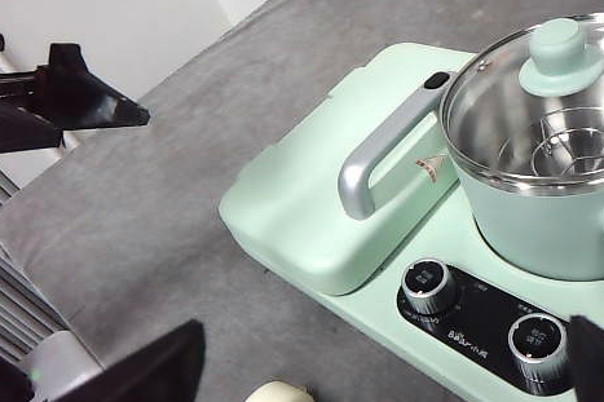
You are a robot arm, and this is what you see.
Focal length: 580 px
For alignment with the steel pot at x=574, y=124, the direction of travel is right.
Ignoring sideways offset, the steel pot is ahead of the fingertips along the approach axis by 251 mm.
